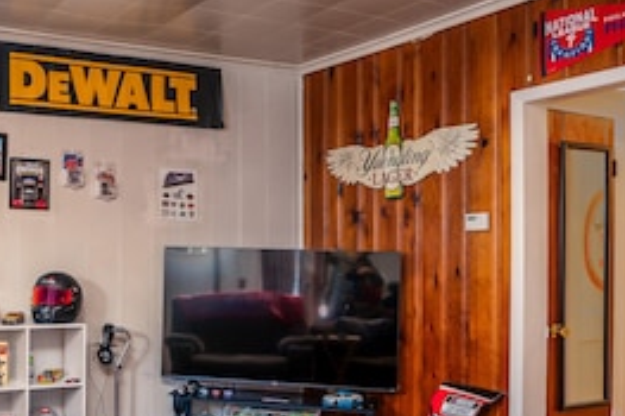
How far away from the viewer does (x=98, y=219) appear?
4317 millimetres

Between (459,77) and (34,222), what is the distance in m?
2.37

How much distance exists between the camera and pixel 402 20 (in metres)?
4.30

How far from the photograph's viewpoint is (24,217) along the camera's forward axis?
13.3 ft

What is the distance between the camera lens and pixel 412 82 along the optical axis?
14.6ft

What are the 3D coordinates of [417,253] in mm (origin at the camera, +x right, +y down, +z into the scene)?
(538, 258, 4389)

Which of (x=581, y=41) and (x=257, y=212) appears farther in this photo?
(x=257, y=212)

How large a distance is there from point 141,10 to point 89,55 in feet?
1.96

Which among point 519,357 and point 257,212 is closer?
point 519,357

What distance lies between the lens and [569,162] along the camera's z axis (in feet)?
13.7

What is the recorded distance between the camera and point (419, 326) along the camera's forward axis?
4.35m

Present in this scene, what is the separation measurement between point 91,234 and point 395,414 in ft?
6.60

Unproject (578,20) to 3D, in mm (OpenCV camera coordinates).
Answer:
(1096, -790, 3700)

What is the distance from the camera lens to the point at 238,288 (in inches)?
169

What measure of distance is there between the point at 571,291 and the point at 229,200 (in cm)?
197

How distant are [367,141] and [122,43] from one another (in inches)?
60.8

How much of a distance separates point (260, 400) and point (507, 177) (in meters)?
1.70

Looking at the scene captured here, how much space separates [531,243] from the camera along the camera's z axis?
12.9 ft

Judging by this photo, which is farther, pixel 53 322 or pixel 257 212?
pixel 257 212

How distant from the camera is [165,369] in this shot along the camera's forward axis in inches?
168

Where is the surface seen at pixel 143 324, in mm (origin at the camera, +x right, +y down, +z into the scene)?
(-1013, 699, 4465)
